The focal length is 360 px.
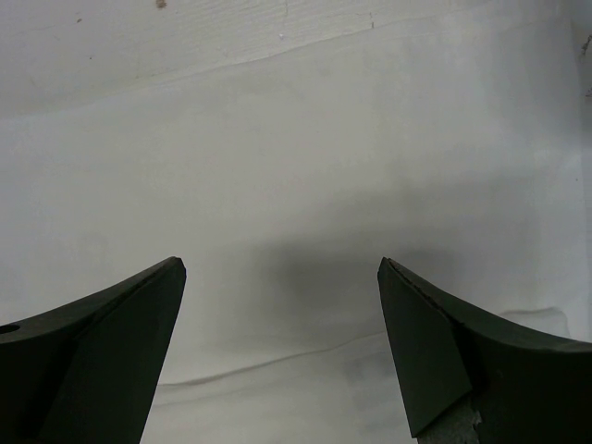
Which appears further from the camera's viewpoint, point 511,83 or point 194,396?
point 194,396

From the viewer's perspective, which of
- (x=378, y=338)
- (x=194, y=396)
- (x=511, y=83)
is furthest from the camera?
(x=194, y=396)

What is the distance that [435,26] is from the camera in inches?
7.46

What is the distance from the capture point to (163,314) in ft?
0.419

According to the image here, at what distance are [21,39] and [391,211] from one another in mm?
257

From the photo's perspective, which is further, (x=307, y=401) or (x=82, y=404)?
(x=307, y=401)

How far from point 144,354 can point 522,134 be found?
20.6cm

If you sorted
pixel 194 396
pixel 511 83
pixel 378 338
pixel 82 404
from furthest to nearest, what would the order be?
pixel 194 396, pixel 378 338, pixel 511 83, pixel 82 404

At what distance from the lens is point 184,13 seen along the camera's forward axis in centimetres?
21.0

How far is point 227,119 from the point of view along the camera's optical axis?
217 millimetres

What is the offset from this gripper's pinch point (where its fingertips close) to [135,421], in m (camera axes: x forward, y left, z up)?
(-0.043, 0.041, -0.041)

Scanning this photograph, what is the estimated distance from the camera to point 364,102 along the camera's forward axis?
7.96 inches

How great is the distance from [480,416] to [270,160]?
0.173m

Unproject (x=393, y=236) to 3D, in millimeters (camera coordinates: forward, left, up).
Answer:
(213, -57, -5)

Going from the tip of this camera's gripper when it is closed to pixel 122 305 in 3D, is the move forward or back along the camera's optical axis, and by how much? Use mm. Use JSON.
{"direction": "back", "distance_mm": 52}

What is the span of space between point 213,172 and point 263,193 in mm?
34

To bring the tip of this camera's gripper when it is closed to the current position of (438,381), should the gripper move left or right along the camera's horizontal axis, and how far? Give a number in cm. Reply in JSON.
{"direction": "right", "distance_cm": 4.2}

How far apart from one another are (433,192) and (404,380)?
119 millimetres

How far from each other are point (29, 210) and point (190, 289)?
0.128 meters

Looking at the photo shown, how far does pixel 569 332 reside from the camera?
0.206 m

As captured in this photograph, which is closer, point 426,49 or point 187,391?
point 426,49

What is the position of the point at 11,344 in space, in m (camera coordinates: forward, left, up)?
(0.061, 0.048, -0.020)

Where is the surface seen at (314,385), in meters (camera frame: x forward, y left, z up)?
(0.238, -0.012, -0.104)

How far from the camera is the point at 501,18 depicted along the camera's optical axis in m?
0.184

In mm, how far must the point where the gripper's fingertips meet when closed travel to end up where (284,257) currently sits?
76

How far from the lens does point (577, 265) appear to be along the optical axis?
19.9 cm

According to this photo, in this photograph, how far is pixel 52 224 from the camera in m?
0.249
